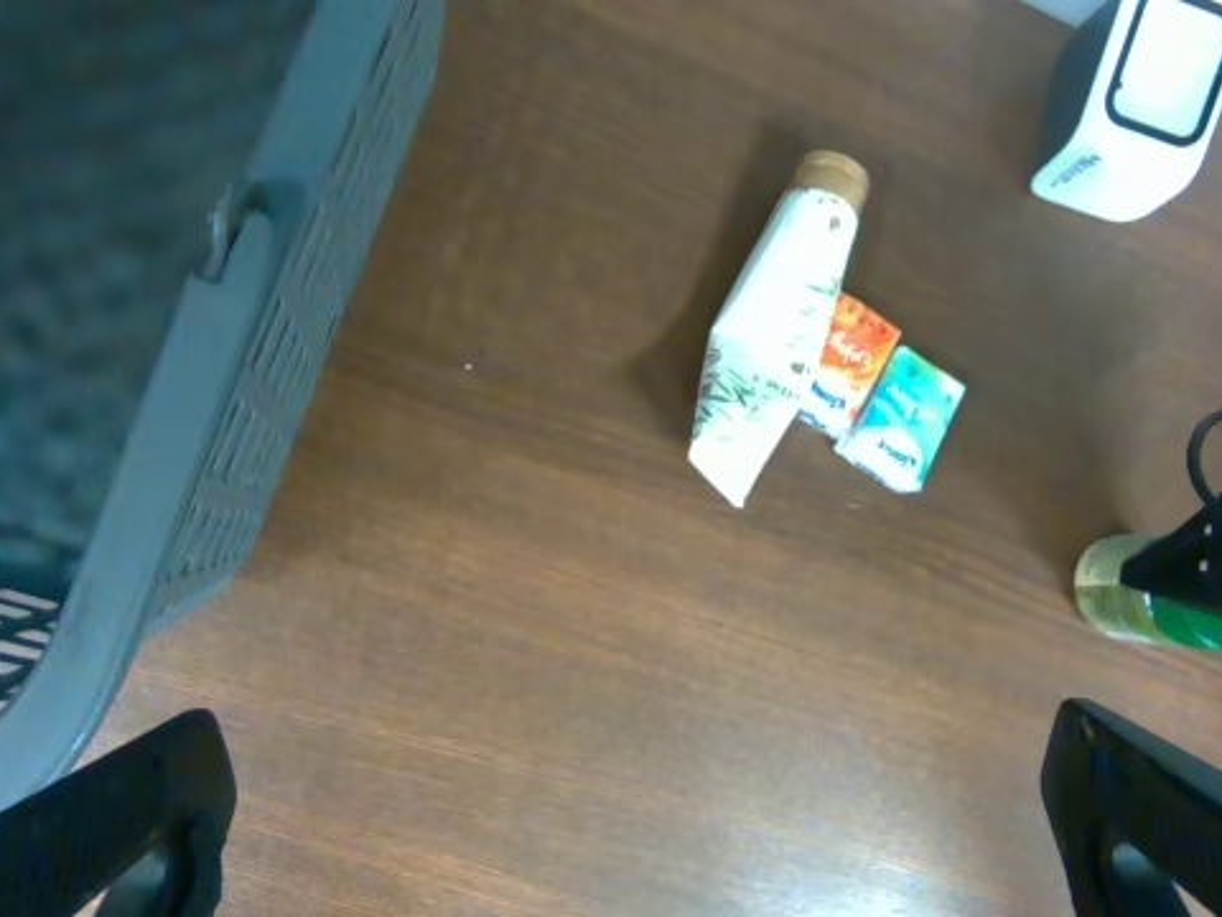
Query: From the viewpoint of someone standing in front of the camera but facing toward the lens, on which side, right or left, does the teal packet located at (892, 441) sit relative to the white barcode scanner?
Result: right
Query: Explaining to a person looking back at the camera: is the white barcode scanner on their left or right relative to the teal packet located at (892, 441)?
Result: left
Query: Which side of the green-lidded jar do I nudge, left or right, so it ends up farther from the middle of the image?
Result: left
